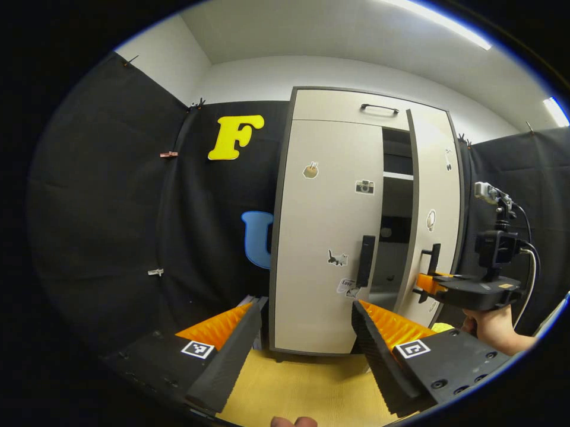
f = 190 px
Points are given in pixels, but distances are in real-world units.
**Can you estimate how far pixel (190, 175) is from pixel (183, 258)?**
about 50.2 centimetres

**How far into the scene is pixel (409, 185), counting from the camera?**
about 50.7 centimetres

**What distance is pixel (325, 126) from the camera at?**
about 47.3 centimetres

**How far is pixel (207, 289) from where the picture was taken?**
about 91.6 centimetres

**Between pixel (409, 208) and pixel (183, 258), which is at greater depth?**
pixel (183, 258)

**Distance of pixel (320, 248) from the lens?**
about 46.6 centimetres

